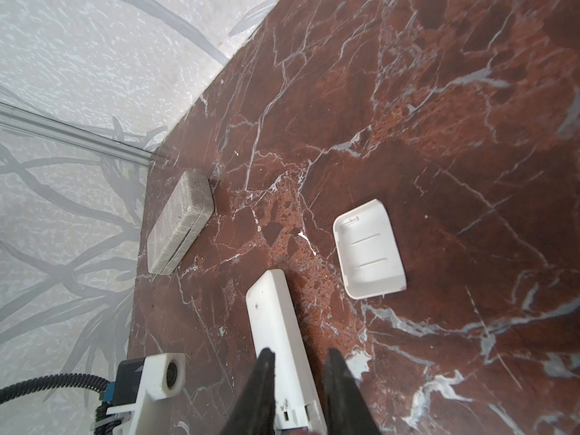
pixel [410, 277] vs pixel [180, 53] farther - Pixel [180, 53].
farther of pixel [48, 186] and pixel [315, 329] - Pixel [48, 186].
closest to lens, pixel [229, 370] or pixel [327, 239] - Pixel [327, 239].
